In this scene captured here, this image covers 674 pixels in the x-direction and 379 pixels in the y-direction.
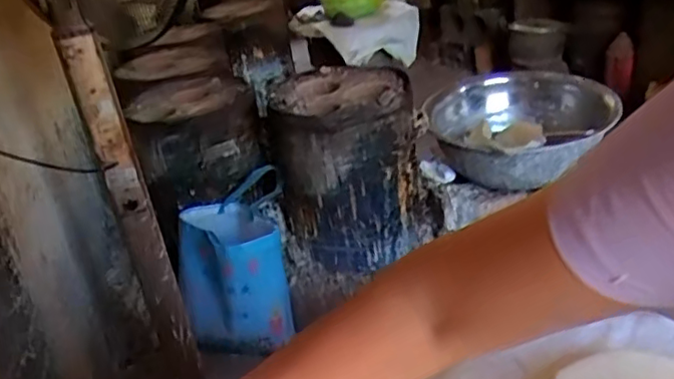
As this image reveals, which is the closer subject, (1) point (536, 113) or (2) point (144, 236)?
(2) point (144, 236)

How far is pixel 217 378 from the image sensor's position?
1613 mm

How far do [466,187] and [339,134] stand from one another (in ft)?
1.489

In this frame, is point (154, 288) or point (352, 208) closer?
point (154, 288)

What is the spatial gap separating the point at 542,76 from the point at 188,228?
3.981 feet

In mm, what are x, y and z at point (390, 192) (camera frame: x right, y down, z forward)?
(139, 6, 1608)

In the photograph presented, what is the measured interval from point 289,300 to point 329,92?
55.2 cm

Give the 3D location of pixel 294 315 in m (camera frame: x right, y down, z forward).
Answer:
(-0.111, 0.327, 1.612)

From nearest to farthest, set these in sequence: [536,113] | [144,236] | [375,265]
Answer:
[144,236] → [375,265] → [536,113]

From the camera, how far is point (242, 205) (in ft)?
5.397

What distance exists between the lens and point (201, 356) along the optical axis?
5.160 ft

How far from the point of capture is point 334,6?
2797 mm

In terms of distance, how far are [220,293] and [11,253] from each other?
0.472 metres

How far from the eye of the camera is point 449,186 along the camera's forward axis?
1.743m

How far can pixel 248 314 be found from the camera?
1.514 meters

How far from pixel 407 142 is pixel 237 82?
19.84 inches

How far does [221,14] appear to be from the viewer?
2402 mm

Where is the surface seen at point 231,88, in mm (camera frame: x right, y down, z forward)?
(-290, -276, 1703)

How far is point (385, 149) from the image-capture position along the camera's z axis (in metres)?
1.543

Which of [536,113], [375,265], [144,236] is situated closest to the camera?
[144,236]

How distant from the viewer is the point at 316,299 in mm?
1647

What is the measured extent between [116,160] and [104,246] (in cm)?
74.5

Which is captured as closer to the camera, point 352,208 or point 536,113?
point 352,208
